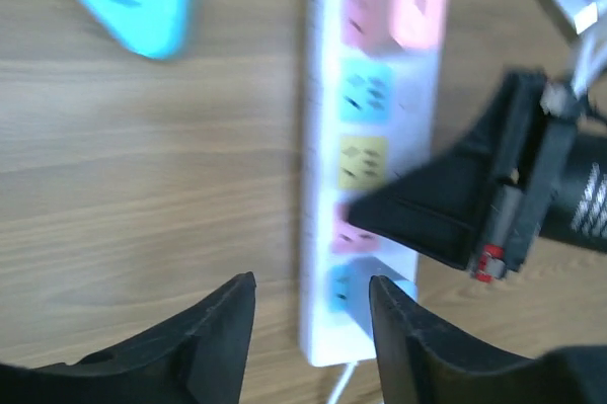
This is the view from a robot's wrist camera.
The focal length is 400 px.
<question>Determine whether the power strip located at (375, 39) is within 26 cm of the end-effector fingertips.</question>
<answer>yes</answer>
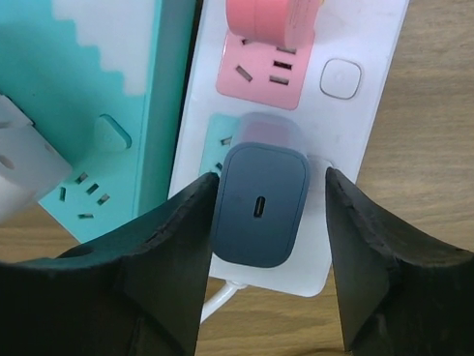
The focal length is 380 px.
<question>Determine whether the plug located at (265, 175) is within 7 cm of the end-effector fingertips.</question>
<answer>yes</answer>
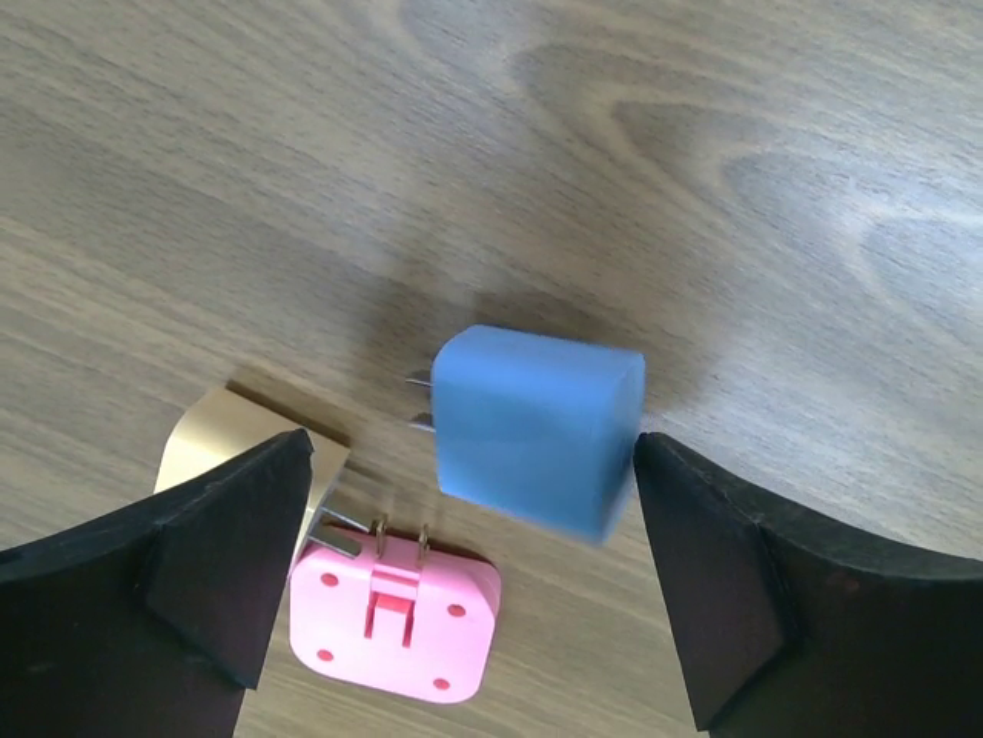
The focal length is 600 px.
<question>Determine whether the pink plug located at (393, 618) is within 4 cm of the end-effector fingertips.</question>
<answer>no</answer>
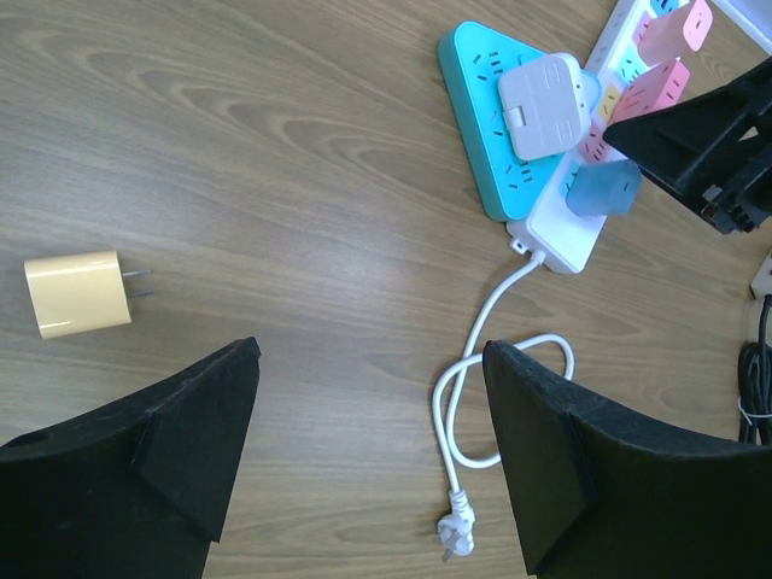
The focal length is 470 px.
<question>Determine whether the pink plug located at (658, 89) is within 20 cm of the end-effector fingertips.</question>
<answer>no</answer>
